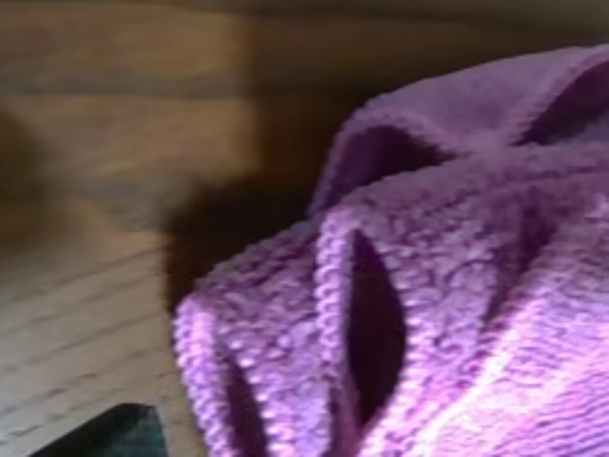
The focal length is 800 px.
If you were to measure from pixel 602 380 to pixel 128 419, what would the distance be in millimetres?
95

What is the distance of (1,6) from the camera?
112 mm

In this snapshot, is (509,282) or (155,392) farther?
(155,392)

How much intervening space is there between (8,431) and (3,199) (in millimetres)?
34

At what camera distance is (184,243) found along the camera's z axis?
5.33 inches

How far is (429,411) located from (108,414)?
0.045 m

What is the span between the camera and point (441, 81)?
5.54 inches

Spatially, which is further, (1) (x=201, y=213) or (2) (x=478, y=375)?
(1) (x=201, y=213)

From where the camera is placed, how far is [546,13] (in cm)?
16.9

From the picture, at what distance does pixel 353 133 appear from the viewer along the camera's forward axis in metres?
0.134

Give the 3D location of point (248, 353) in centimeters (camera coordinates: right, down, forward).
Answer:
(-0.7, 1.8, 12.0)

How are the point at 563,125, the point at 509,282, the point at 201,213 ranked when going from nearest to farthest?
the point at 509,282 < the point at 201,213 < the point at 563,125

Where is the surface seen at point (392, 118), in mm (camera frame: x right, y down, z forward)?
(15, -18, 131)

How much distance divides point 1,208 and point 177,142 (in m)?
0.026

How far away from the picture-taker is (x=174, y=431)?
0.470 feet

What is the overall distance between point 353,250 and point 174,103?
0.120 ft

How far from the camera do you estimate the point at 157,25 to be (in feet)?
0.404

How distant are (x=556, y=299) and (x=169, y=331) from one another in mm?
64

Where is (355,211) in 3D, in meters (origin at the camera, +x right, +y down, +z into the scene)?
(0.007, -0.002, 0.111)

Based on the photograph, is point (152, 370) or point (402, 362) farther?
point (152, 370)

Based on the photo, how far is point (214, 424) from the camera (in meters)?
0.138

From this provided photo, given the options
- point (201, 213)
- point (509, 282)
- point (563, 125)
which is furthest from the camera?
point (563, 125)

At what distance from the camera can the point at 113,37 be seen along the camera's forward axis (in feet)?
0.395
